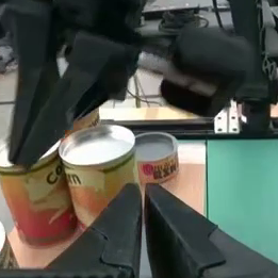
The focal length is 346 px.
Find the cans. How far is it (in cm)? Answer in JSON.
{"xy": [99, 168], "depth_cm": 27.7}
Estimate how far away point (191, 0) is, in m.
1.242
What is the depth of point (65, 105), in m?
0.177
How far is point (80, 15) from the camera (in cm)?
17.8
